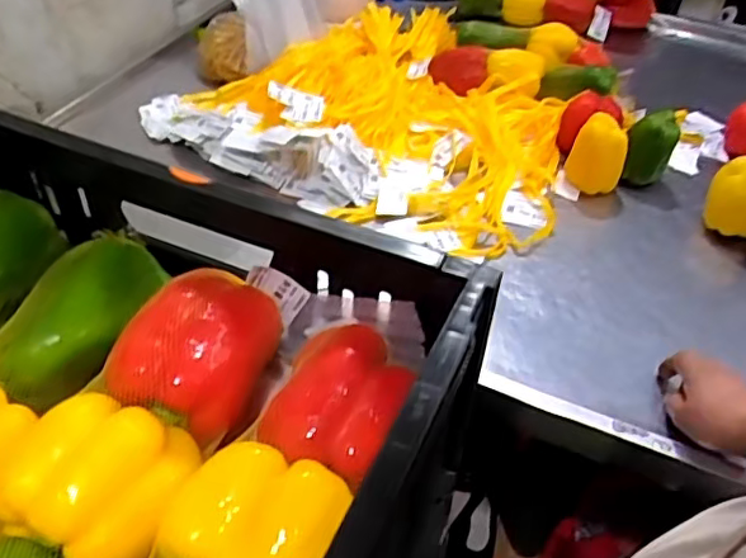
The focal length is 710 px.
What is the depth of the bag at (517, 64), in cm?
113.4
